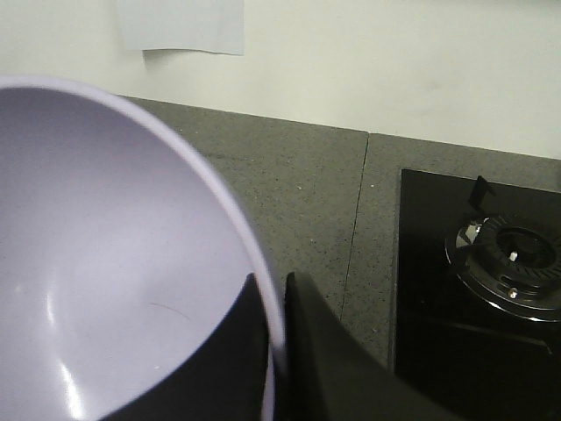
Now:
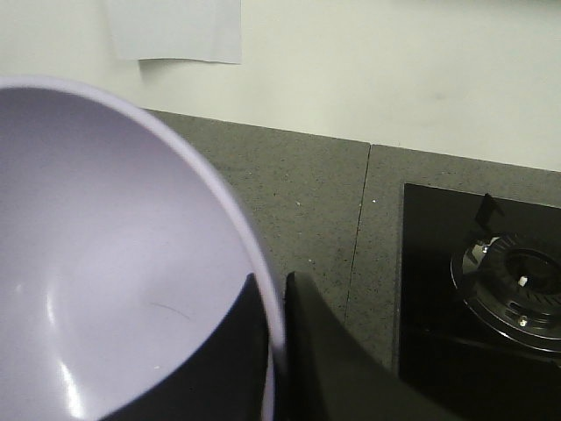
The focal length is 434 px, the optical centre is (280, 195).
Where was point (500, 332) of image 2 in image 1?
[493, 304]
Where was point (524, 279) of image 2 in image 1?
[514, 254]
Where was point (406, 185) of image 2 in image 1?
[403, 171]
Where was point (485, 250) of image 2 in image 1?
[477, 229]
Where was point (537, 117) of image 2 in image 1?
[528, 105]
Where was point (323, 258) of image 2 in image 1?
[324, 237]
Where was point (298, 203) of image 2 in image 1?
[299, 187]
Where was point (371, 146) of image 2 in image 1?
[369, 134]
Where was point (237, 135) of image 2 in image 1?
[239, 124]
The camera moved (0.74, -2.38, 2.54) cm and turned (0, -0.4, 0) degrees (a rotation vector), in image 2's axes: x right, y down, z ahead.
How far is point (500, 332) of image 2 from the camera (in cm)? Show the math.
Match in image 1: (493, 304)
Lens distortion: small
Without the rotation = (493, 304) rotated by (0, 0.4, 0) degrees = (497, 304)
Shift in y = 304 - 332 = -28 px
Pixels from centre = 304 - 195 = 109 px
Depth = (focal length * move down - pixels from centre * move ahead) / shift = (434 * (-2.38) - 109 * 2.54) / (-28) = (-1032.92 - 276.86) / (-28) = -1309.78 / (-28) = 46.8 cm
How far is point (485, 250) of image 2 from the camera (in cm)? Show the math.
Match in image 1: (477, 229)
Lens distortion: small
Without the rotation = (477, 229) rotated by (0, 0.4, 0) degrees = (481, 229)
Shift in y = 229 - 250 = -21 px
Pixels from centre = 229 - 195 = 34 px
Depth = (focal length * move down - pixels from centre * move ahead) / shift = (434 * (-2.38) - 34 * 2.54) / (-21) = (-1032.92 - 86.36) / (-21) = -1119.28 / (-21) = 53.3 cm
